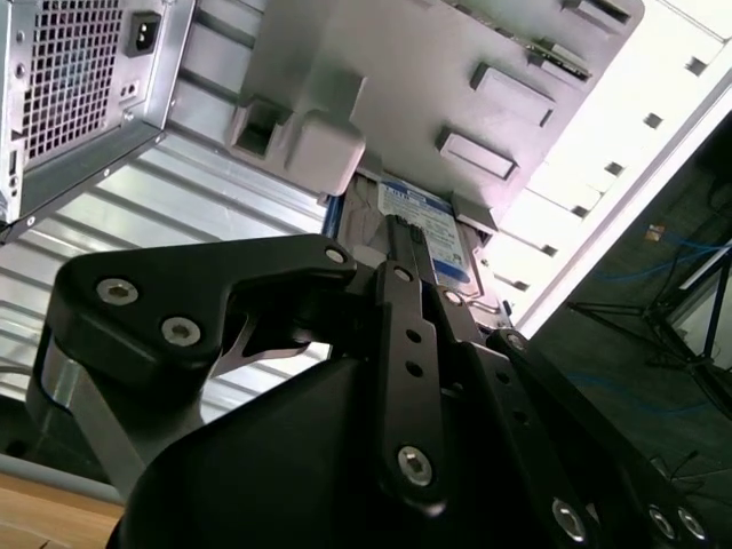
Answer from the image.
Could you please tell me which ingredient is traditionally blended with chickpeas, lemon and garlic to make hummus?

Tahini.

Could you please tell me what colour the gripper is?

Mostly black.

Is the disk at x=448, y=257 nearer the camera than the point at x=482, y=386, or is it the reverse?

the point at x=482, y=386

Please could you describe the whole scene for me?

A gripper with visible silver screws extends into a brightly lit metal enclosure, which has ribbed panels and a perforated grille on the left. Its fingers are close to a labelled component beside a large grey panel. Outside the case there is a dark floor with blue cables on the right, and a wooden surface at the lower left.

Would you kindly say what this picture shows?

A robotic gripper is reaching into an open metal case towards a part with a white and blue label.

